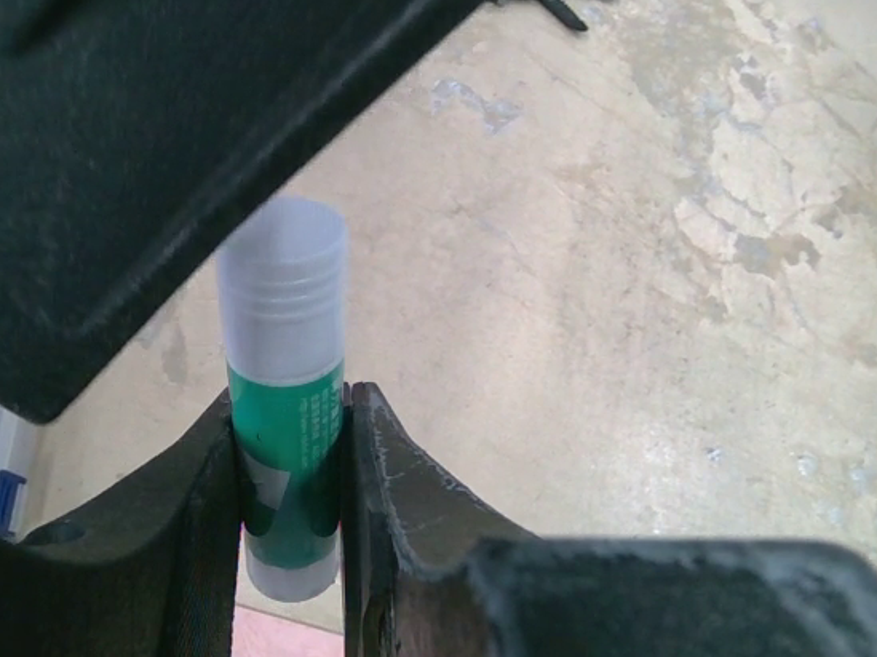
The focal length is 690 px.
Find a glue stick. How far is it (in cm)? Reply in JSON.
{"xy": [283, 254], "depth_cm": 9.3}
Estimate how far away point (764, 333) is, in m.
0.37
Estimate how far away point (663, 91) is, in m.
0.44
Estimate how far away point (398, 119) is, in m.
0.43
